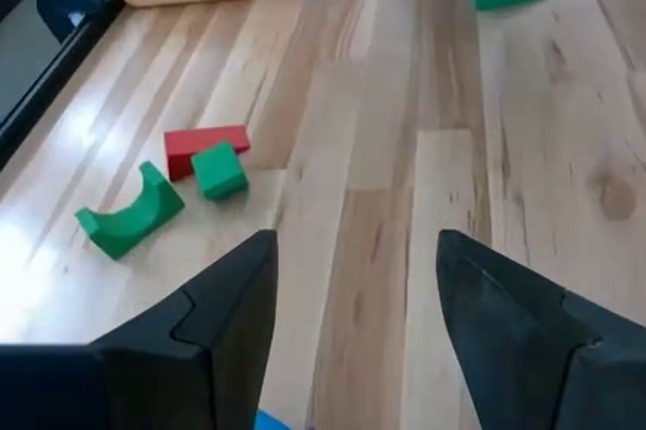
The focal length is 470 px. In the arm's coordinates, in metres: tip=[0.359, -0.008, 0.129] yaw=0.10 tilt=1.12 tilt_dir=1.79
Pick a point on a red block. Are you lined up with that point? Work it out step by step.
Red block: at (185, 143)
Where the gripper would land if lowered vertically: (425, 426)
Gap right in the image ~ -0.142 m
Gap up in the image ~ 0.192 m
Image right, in the arm's axes = (cos(yaw), sin(yaw)) = (cos(0.10), sin(0.10)) = (0.995, 0.100)
Image up, in the arm's axes = (-sin(yaw), cos(yaw)) = (-0.100, 0.995)
Move = gap right * image right + gap up * image up = -0.142 * (0.995, 0.100) + 0.192 * (-0.100, 0.995) = (-0.160, 0.177) m
Target = tip + move = (0.359, -0.008) + (-0.160, 0.177) = (0.199, 0.169) m
Distance to move = sqrt((-0.160)**2 + 0.177**2) = 0.239 m
Lined up (within 0.02 m)? 0.239 >= 0.02, so no
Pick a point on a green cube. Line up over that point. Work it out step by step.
Green cube: at (218, 169)
Where the gripper would land if lowered vertically: (425, 426)
Gap right in the image ~ -0.111 m
Gap up in the image ~ 0.158 m
Image right, in the arm's axes = (cos(yaw), sin(yaw)) = (cos(0.10), sin(0.10)) = (0.995, 0.100)
Image up, in the arm's axes = (-sin(yaw), cos(yaw)) = (-0.100, 0.995)
Move = gap right * image right + gap up * image up = -0.111 * (0.995, 0.100) + 0.158 * (-0.100, 0.995) = (-0.126, 0.146) m
Target = tip + move = (0.359, -0.008) + (-0.126, 0.146) = (0.233, 0.138) m
Distance to move = sqrt((-0.126)**2 + 0.146**2) = 0.193 m
Lined up before the move (within 0.02 m)? 0.193 >= 0.02, so no
